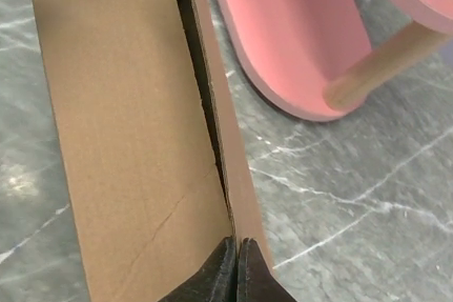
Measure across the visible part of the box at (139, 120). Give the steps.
Physical size: about 7.4 cm
Edges: (59, 136), (231, 102)
Size in pixels = sqrt((231 - 59)^2 + (136 - 102)^2) = 175 px
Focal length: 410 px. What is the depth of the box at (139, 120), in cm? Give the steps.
Distance = focal length * physical size / size in pixels = 410 * 7.4 / 175 = 17.3 cm
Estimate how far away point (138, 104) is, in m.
0.178
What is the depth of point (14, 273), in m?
0.302
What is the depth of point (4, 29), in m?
0.338
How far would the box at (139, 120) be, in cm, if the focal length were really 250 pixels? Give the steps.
Distance = focal length * physical size / size in pixels = 250 * 7.4 / 175 = 10.6 cm
